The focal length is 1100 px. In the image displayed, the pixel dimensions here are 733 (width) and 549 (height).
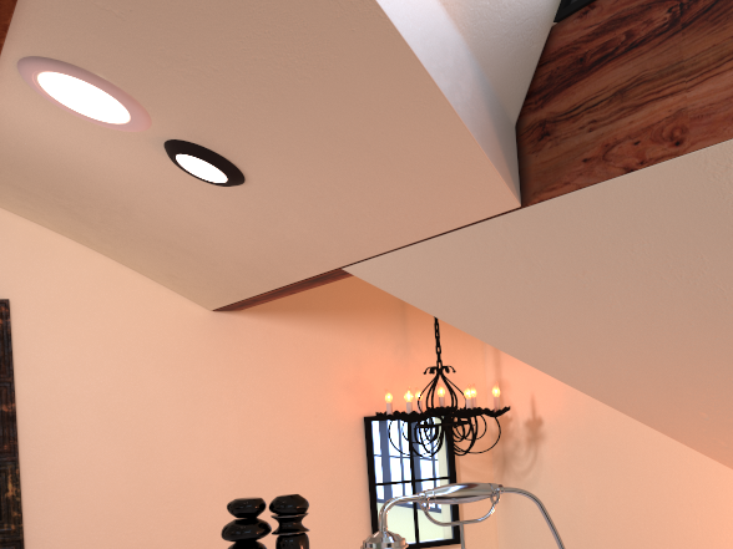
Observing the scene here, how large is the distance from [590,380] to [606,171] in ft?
2.46

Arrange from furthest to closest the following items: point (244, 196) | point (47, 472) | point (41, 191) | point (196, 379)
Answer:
point (196, 379)
point (47, 472)
point (41, 191)
point (244, 196)

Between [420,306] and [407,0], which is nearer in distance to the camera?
[407,0]

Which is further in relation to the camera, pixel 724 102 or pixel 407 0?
pixel 407 0

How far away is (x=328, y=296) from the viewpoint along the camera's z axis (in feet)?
16.6

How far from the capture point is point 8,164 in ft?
12.7

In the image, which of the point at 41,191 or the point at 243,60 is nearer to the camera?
the point at 243,60

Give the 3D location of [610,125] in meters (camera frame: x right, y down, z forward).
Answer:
(0.48, -0.29, 2.19)

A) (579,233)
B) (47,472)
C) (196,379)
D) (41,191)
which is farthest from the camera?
(196,379)

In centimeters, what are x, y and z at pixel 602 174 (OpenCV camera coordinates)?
(47, -20, 220)

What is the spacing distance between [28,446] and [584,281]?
2795 millimetres

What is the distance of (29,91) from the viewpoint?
307 cm

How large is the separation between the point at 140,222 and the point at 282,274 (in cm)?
56

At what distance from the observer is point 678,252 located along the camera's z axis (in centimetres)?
216

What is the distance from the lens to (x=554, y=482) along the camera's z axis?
4.79m

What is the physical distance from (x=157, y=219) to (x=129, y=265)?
913 mm

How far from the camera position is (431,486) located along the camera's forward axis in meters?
5.14

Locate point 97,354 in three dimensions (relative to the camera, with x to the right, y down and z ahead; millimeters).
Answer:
(-1119, 334, 4613)

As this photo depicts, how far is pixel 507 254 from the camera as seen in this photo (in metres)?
2.65

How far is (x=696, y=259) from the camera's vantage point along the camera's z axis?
2138 millimetres

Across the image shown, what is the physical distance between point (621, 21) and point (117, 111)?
1.37m

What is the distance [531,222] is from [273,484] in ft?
8.84

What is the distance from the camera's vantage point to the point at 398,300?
5195mm
